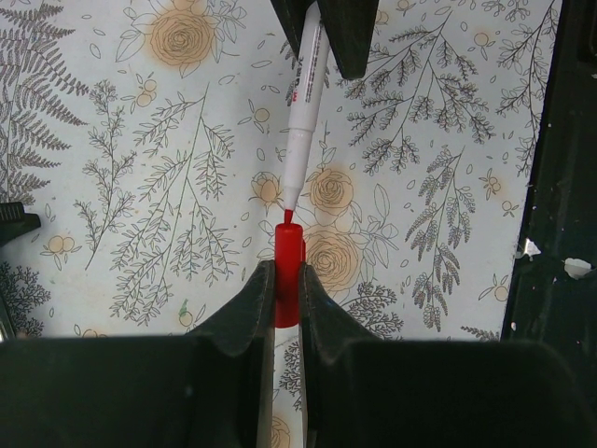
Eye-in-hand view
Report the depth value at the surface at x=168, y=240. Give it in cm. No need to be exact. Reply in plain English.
Maybe 22 cm.

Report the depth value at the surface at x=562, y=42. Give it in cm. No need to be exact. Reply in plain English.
Maybe 23 cm.

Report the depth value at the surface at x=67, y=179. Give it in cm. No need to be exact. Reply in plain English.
Maybe 23 cm.

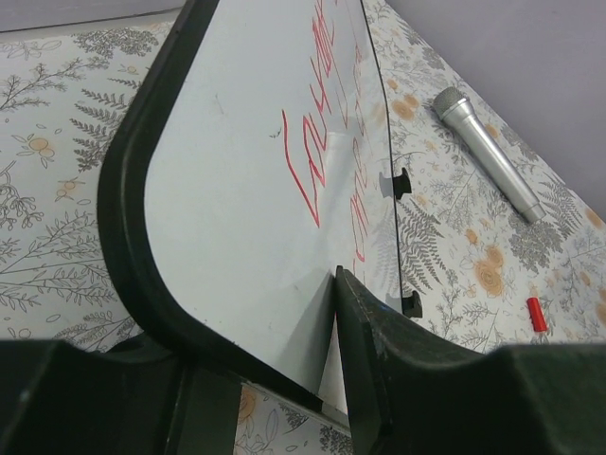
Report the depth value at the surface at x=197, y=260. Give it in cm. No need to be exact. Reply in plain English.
Maybe 8 cm.

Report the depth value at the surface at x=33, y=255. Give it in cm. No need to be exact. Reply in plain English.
Maybe 25 cm.

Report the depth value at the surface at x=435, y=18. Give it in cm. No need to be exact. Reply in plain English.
Maybe 72 cm.

